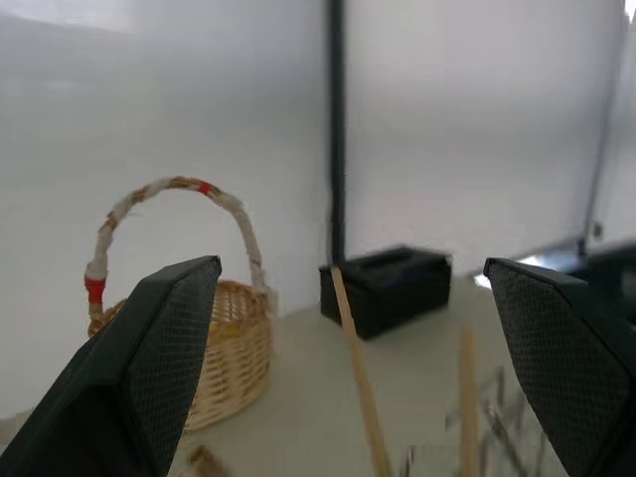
Q1. Point (322,145) vs point (139,402), which is nearer the lens?
A: point (139,402)
B: point (322,145)
A1. A

Q2. How far does point (156,305) sit from point (139,402)?
A2. 1.7 centimeters

Q3. What's the distance from my viewpoint to point (337,18)?
A: 42.4 centimeters
B: 70.9 centimeters
A3. B

Q4. what depth is point (601,438) at
A: 6.3 centimeters
B: 12.7 centimeters
A4. A

Q5. Along the viewing direction, how far away is point (314,166)?
A: 78.4 centimeters
B: 128.0 centimeters
C: 29.4 centimeters
D: 48.1 centimeters
A5. A

Q6. In this picture, how far from the camera is point (156,305)?
A: 32.3 centimeters
B: 7.0 centimeters
C: 3.3 centimeters
D: 15.1 centimeters
A6. B

Q7. Estimate the camera's range to point (326,294).
A: 100.3 centimeters
B: 45.7 centimeters
C: 30.9 centimeters
D: 67.7 centimeters
A7. D

